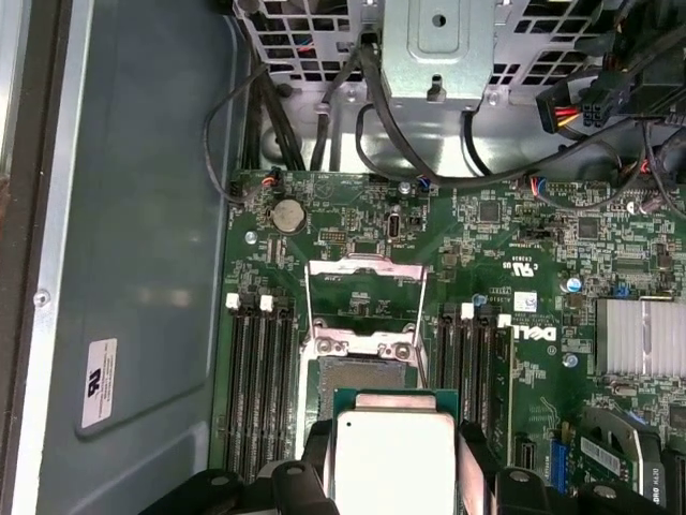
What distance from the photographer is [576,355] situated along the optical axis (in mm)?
246

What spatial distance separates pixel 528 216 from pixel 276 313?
0.16m

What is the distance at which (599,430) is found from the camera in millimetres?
208

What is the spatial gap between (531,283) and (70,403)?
0.771ft

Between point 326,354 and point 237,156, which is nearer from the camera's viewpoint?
point 326,354

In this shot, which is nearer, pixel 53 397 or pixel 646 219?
pixel 53 397

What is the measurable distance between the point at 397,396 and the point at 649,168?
0.21m

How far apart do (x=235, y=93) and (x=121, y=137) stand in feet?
0.35

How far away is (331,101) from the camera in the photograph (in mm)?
287

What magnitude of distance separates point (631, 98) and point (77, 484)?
27.6 centimetres

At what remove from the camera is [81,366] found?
0.475 feet

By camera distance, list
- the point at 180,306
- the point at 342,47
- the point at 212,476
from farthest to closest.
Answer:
the point at 342,47 > the point at 180,306 > the point at 212,476

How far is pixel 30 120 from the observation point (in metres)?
0.12

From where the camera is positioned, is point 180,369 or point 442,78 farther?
point 180,369

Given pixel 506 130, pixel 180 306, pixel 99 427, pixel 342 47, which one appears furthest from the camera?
pixel 506 130

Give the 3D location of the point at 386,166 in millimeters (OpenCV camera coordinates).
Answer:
(30, -65, 280)

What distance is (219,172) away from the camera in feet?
0.85

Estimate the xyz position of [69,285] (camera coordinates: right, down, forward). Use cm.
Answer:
(-7.9, 0.6, 12.3)

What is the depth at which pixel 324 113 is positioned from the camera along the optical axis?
0.28 meters

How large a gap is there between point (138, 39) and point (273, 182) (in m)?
0.10

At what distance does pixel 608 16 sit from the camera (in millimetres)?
200

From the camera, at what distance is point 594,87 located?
175 millimetres

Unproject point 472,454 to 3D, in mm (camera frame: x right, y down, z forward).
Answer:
(39, 57, 126)
